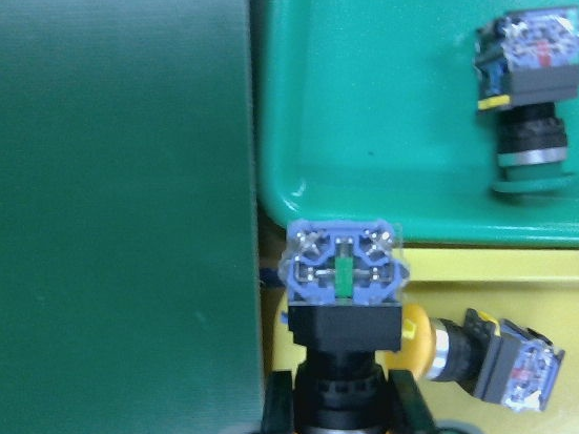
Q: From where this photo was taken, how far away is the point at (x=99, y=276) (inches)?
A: 6in.
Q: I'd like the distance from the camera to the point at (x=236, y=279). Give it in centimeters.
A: 17cm.
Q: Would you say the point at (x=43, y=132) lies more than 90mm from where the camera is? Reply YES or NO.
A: YES.
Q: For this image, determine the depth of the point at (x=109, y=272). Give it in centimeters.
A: 16cm.
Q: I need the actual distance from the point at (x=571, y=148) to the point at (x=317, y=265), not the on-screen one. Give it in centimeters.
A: 17cm.
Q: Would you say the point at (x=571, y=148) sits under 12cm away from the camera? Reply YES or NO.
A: NO.
